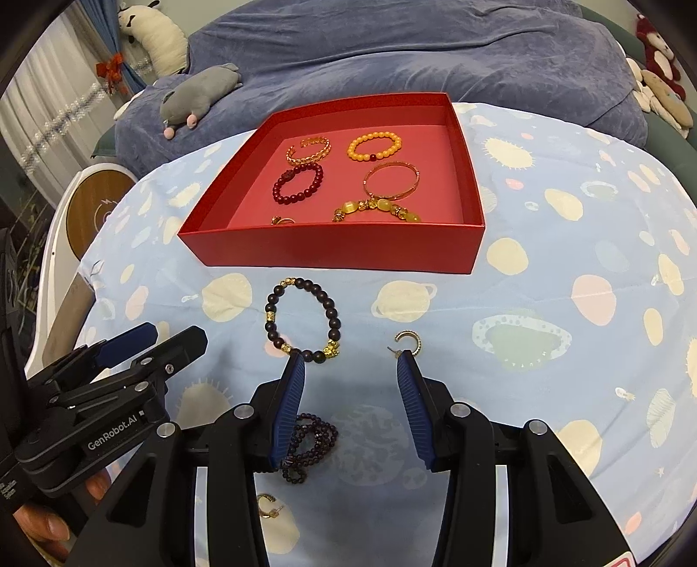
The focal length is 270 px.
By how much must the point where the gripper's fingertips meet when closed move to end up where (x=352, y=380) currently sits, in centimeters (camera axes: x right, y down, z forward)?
(0.0, 1.6, 2.8)

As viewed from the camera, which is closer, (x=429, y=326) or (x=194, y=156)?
(x=429, y=326)

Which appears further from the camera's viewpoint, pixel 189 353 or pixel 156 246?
pixel 156 246

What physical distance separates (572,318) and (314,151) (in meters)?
0.322

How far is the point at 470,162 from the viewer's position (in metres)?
0.166

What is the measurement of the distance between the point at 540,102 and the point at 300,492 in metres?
0.994

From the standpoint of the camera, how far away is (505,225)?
0.190 meters

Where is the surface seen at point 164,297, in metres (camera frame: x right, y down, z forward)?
(-0.193, 0.004, 0.232)

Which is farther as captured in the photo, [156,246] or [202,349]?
[156,246]

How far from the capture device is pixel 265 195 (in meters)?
0.275

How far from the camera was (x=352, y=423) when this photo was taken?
0.474 feet

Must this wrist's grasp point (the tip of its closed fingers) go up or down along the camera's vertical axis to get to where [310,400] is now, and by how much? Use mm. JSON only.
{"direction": "down", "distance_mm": 29}

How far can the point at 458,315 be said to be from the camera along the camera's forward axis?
0.537ft

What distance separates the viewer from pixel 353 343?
17.0 centimetres

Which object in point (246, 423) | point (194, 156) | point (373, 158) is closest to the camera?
point (246, 423)

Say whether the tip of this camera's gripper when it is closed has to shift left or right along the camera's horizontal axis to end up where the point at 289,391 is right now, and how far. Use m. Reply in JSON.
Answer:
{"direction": "left", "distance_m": 0.023}

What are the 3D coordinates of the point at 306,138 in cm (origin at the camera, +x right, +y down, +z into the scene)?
(-6.1, -21.7, 33.0)

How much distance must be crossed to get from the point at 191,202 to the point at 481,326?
0.381 metres

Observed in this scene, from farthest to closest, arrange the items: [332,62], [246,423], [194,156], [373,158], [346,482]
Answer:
[332,62] > [194,156] > [373,158] > [346,482] > [246,423]

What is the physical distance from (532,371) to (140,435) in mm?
205

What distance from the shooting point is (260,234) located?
18.0 centimetres

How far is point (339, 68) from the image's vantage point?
679 mm

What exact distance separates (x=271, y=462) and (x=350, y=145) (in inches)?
12.39

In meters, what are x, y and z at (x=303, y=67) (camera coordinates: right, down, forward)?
(-0.201, -0.969, 0.844)

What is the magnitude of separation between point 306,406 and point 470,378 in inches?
3.97

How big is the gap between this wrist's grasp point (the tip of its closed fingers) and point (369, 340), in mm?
42

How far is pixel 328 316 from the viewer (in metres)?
0.180
